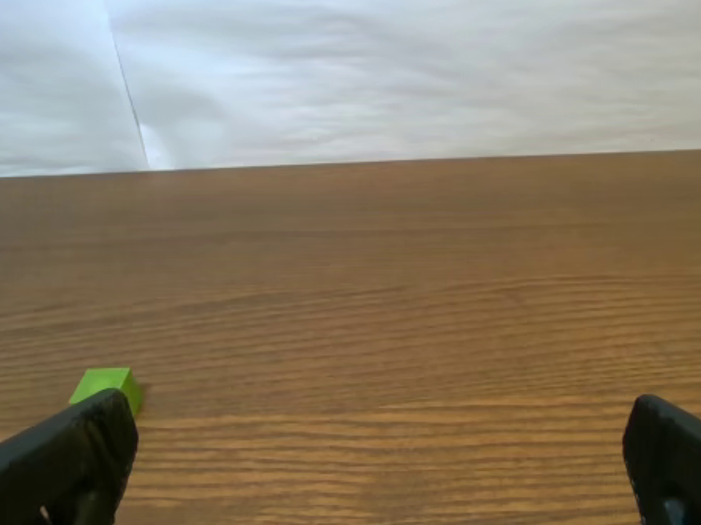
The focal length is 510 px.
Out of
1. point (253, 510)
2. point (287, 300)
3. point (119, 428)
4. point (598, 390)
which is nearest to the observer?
point (119, 428)

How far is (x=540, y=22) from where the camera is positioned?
0.545 meters

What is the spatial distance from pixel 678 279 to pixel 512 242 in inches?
5.48

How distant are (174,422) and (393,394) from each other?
0.136m

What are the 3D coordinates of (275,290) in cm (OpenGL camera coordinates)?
(-6.1, -2.3, -42.1)

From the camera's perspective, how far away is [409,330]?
0.369 metres

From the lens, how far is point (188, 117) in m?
0.606

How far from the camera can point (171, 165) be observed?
0.640 m

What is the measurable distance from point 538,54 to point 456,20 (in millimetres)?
103

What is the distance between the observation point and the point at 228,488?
272mm

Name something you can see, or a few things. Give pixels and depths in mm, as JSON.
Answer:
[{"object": "green cube", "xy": [105, 377], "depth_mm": 313}]

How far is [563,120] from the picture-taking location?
0.608m

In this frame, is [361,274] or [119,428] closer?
[119,428]

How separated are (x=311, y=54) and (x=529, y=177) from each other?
0.931 ft

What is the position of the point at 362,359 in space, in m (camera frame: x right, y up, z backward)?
(0.009, -0.067, -0.348)

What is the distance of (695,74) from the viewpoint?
574mm

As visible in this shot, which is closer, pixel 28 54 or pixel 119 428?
pixel 119 428

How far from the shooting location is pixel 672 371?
0.320 metres
